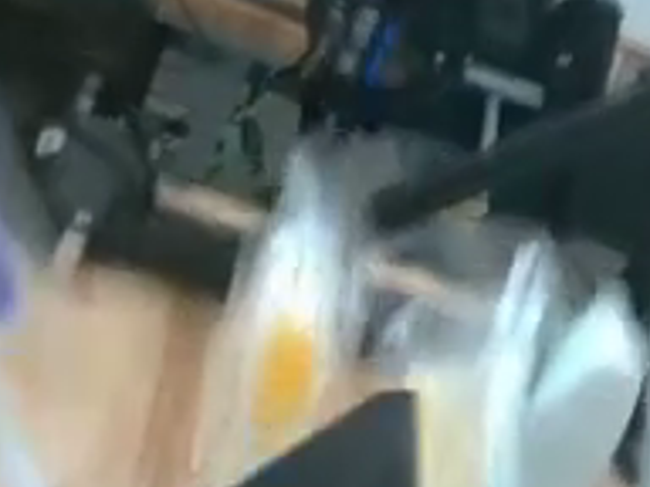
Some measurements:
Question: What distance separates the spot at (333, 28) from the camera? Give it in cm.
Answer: Close to 189.0 cm.

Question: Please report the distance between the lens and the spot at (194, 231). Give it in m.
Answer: It's 0.609 m away.

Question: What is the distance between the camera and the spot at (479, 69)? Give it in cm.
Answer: 291.7 cm, roughly.

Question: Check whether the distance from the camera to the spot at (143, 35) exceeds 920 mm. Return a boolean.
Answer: False

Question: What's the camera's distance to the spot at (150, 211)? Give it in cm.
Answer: 61.3 cm from the camera.

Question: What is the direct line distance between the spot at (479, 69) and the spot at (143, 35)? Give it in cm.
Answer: Looks like 242.5 cm.

